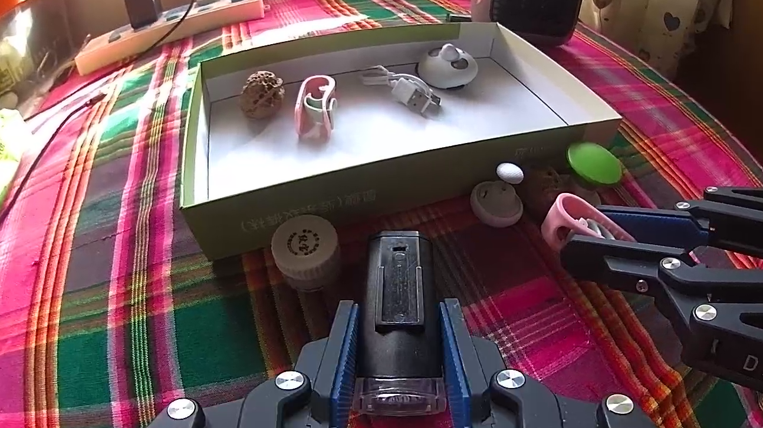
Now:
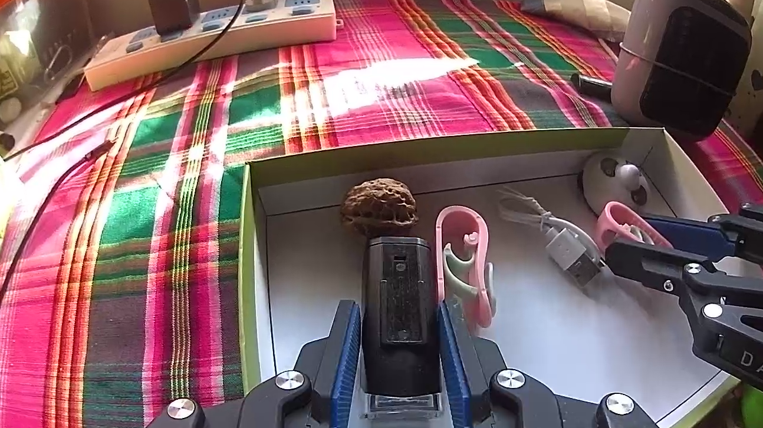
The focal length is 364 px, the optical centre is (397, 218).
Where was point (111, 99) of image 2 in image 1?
[98, 76]
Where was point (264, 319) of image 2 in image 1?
[203, 135]
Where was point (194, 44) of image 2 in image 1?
[160, 31]
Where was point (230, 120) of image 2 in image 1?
[189, 66]
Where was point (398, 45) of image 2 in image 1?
[309, 14]
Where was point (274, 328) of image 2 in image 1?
[210, 146]
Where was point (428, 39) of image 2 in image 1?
[332, 9]
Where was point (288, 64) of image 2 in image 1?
[229, 34]
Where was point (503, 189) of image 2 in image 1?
[365, 71]
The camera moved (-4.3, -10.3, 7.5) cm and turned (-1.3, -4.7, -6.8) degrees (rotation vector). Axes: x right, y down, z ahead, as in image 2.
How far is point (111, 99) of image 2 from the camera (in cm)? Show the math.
Match in image 1: (98, 76)
Lens distortion: too large to triangulate
Depth by eye ≈ 23.5 cm
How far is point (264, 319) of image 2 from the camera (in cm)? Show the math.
Match in image 1: (203, 135)
Lens distortion: too large to triangulate
Depth by eye ≈ 12.2 cm
